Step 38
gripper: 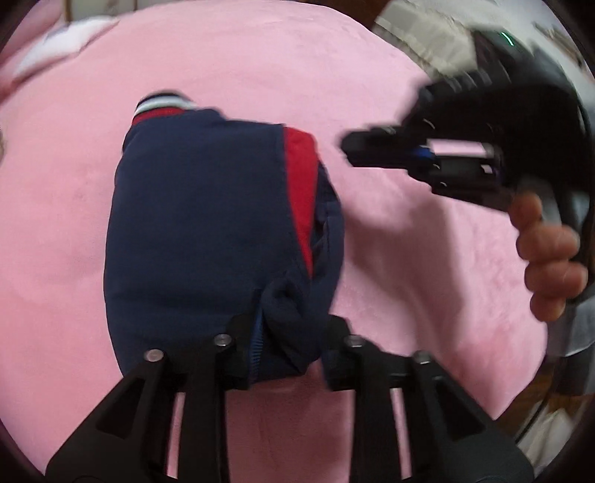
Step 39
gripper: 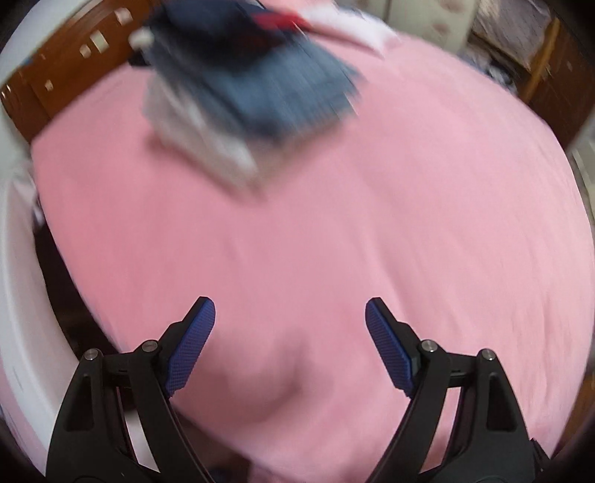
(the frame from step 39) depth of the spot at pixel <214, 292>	24.7 centimetres
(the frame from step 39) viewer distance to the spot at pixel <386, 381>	20.7 centimetres
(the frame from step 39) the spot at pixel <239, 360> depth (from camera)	21.8 centimetres
